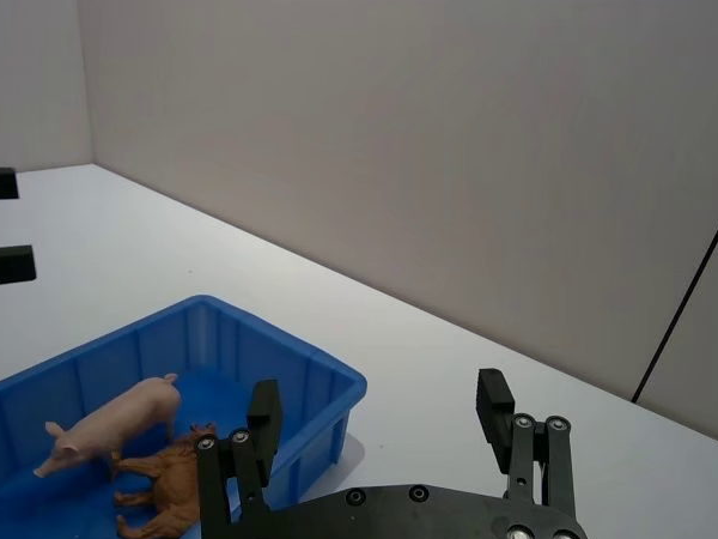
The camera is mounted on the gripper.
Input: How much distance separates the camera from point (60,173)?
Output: 83.6 cm
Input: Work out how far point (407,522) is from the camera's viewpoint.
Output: 10.6 cm
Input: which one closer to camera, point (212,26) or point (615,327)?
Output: point (615,327)
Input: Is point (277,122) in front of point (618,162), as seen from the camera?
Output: no
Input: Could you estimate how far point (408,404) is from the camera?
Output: 43.4 cm
